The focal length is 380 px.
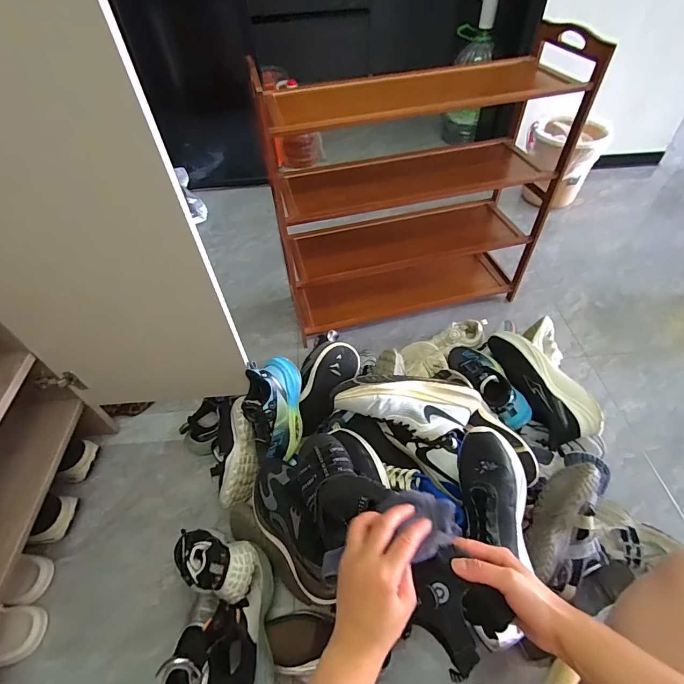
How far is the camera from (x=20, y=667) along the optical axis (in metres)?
0.66

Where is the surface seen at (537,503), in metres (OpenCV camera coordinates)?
(0.367, 0.305, 0.723)

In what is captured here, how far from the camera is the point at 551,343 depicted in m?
0.98

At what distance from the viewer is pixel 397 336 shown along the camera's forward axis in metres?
1.11

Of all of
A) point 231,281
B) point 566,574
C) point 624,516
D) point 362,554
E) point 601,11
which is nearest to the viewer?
point 362,554

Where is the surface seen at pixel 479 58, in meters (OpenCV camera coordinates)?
(0.568, -1.174, 1.590)

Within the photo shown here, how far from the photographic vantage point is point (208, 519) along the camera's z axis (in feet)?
2.66

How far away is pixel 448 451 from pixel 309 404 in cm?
59.1

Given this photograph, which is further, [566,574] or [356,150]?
[356,150]

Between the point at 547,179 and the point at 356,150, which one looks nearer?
the point at 547,179

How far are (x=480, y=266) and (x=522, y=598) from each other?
99.8 cm

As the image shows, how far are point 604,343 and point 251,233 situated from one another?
129.6 cm

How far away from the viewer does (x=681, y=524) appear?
2.523ft

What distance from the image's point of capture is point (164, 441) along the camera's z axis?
3.055 ft

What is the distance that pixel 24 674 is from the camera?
25.98 inches

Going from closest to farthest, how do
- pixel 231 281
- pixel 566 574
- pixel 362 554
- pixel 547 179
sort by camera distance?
pixel 362 554 → pixel 566 574 → pixel 547 179 → pixel 231 281

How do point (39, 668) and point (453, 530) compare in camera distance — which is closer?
point (453, 530)

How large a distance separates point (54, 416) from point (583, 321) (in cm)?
133.8

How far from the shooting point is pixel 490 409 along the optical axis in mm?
778

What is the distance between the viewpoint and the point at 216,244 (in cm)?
145.8

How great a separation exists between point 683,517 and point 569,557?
346 millimetres

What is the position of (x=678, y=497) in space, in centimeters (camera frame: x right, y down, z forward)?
(69.7, 32.2, 79.6)

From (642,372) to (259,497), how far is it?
98.6 cm
